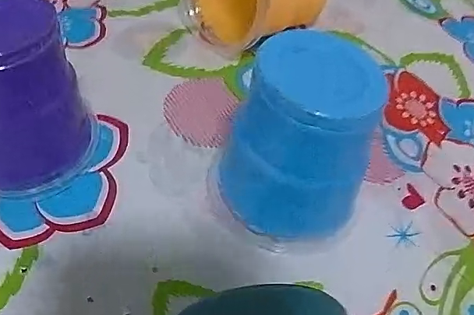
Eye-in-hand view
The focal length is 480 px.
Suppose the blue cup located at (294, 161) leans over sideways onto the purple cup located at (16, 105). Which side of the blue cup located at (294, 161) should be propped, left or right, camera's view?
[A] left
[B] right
[A] left
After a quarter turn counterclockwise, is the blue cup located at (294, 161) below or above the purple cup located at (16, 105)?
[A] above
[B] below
[A] above
